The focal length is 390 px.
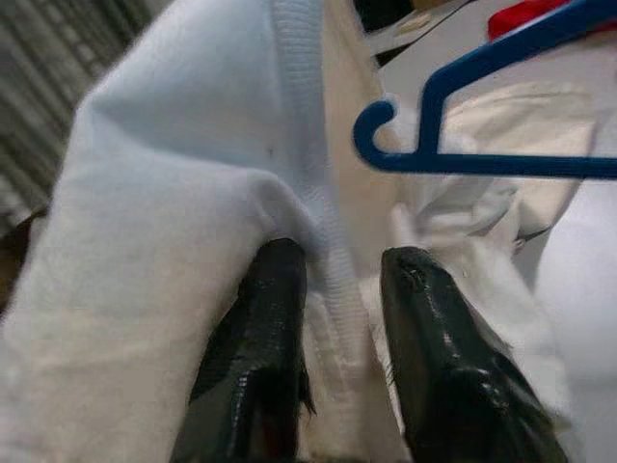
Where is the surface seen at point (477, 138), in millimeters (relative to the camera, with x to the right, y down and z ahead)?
(164, -92, 386)

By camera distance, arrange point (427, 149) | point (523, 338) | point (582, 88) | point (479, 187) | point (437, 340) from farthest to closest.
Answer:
point (582, 88) → point (479, 187) → point (523, 338) → point (427, 149) → point (437, 340)

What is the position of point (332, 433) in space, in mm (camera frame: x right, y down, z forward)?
(5, 53, 103)

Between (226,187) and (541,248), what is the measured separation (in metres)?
0.281

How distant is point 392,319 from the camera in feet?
0.271

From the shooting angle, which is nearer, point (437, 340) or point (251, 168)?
point (437, 340)

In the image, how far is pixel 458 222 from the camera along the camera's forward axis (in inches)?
10.31

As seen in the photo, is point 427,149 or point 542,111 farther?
point 542,111

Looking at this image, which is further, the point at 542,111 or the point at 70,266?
the point at 542,111

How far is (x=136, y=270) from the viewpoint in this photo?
6.5 centimetres

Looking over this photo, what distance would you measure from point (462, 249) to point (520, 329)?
2.59 inches

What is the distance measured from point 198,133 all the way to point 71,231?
29 millimetres

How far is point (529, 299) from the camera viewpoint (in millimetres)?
219

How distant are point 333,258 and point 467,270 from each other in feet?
0.542

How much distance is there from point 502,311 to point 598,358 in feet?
0.177

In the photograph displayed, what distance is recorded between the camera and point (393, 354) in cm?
8.2

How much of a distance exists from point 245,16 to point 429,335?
7.2 cm

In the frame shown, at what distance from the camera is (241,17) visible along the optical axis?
3.18 inches

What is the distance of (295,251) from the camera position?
0.092 m

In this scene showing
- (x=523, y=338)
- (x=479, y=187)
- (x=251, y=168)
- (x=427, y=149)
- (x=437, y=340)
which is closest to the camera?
(x=437, y=340)

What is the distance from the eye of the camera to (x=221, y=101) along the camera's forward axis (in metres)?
0.081

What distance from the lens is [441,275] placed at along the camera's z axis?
0.077 metres

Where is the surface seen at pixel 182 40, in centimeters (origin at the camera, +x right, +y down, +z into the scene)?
(-2.5, -3.7, 7.5)
